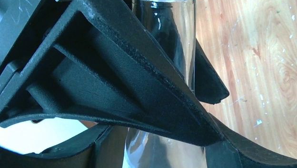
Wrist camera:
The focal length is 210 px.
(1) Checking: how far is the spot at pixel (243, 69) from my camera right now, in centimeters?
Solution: about 34.9 cm
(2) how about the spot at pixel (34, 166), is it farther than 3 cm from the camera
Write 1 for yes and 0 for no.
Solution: 1
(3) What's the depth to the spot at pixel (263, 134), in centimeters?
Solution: about 31.4 cm
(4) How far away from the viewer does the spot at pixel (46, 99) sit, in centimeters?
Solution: about 10.3 cm
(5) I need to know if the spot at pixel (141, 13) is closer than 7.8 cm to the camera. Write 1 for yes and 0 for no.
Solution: 0
